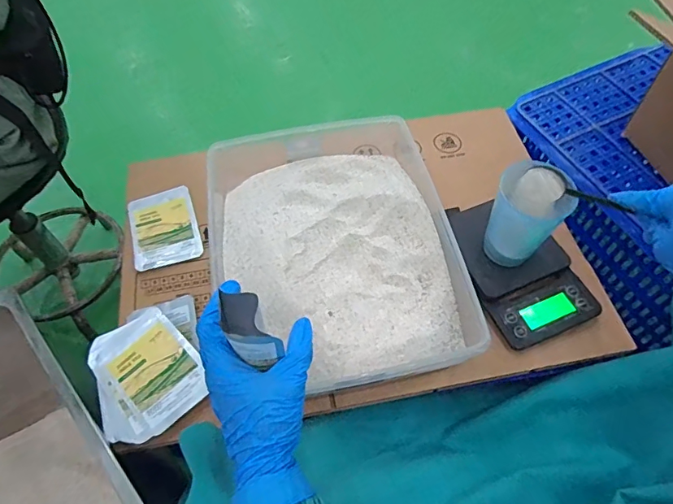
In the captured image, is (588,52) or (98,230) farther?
(588,52)

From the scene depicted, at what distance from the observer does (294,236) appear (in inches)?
23.00

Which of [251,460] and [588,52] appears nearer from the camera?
[251,460]

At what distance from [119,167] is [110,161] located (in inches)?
1.47

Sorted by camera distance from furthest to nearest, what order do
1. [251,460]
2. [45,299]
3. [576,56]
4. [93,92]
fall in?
[576,56] → [93,92] → [45,299] → [251,460]

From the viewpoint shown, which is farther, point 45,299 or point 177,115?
point 177,115

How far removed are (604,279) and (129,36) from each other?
1.619 m

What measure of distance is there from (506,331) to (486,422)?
0.362 ft

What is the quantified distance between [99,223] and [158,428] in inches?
30.22

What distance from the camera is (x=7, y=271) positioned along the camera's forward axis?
1039mm

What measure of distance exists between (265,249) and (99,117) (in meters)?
1.282

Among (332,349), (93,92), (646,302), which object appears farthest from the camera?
(93,92)

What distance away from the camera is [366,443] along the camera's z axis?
1.652 feet

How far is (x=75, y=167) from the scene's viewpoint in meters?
1.468

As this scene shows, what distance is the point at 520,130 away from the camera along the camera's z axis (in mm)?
774

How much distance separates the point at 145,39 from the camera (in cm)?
162.5

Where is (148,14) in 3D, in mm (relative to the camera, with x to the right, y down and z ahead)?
(-650, -821, 1606)

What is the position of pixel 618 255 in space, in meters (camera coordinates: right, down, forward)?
(0.437, 0.006, 0.721)

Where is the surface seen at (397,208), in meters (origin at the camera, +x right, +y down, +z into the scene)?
(0.081, -0.058, 0.623)

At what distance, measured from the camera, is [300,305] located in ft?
1.720

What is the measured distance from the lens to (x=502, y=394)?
1.853 feet

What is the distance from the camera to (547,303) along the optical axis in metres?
0.567

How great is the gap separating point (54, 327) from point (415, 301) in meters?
0.858
